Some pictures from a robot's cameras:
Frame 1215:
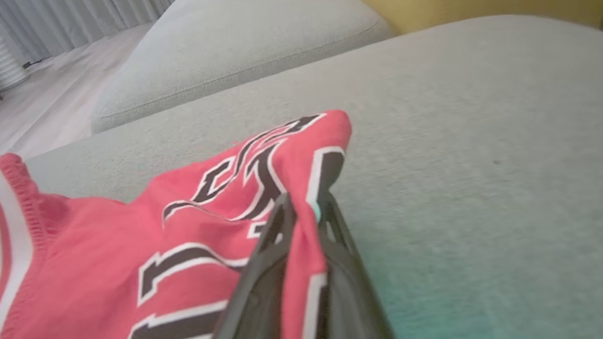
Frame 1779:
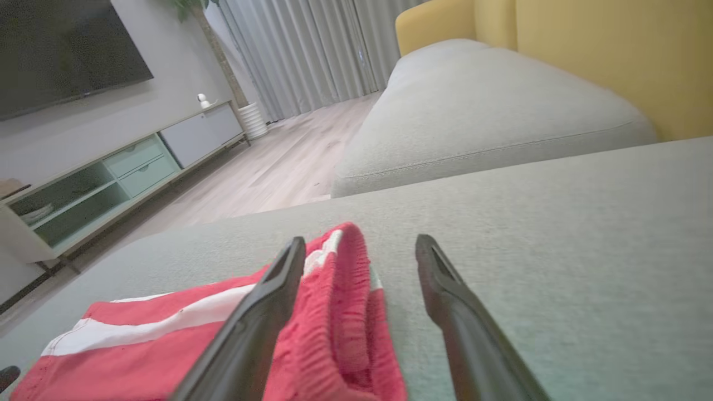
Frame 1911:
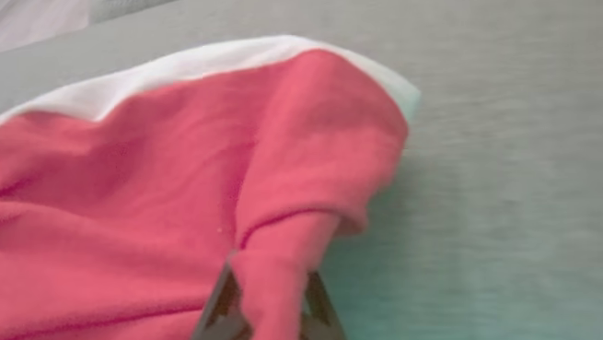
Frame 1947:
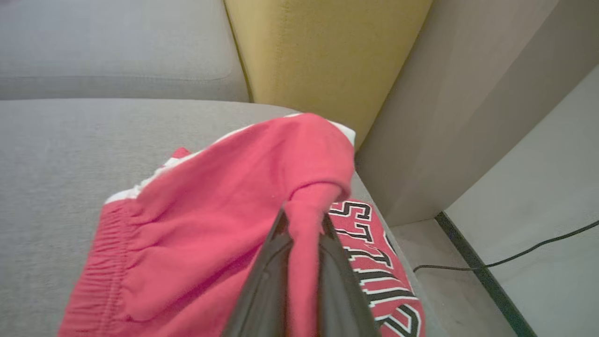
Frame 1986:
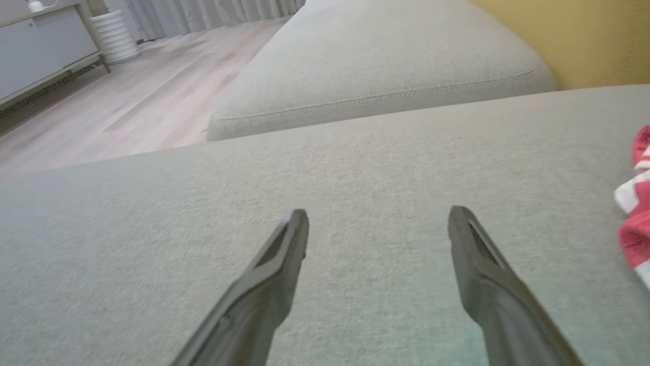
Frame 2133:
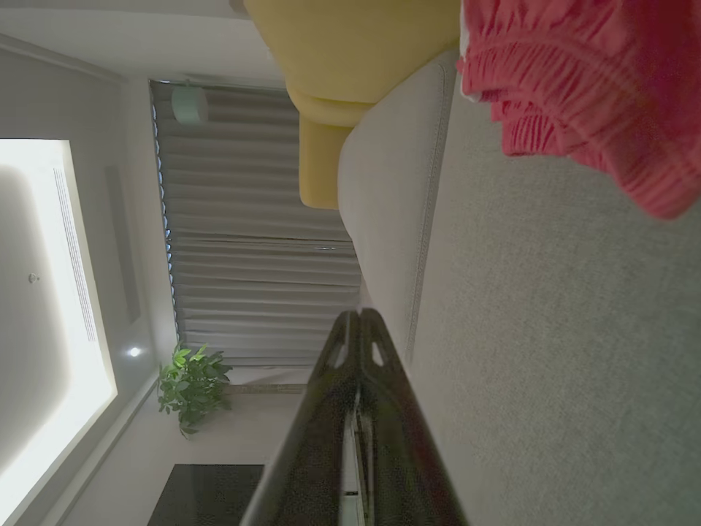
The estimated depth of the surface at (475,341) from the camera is 9.8 inches.
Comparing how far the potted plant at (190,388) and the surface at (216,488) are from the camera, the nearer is the surface at (216,488).
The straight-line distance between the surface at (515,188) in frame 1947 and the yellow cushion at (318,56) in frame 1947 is 21.1 inches.
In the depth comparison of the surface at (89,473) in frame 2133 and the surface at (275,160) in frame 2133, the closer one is the surface at (89,473) in frame 2133.
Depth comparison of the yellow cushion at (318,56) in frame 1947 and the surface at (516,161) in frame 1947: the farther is the surface at (516,161) in frame 1947.
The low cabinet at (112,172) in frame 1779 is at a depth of 67.2 inches.
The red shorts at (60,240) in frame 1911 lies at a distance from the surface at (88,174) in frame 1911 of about 0.7 inches.
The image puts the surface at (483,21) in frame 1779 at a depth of 66.5 inches.
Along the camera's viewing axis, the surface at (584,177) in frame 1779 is 9.6 inches out.
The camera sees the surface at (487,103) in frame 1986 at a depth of 13.4 inches.
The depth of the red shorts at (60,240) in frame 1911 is 4.2 inches.
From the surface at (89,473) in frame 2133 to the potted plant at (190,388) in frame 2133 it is 37.3 inches.
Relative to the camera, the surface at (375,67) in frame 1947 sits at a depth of 18.2 inches.
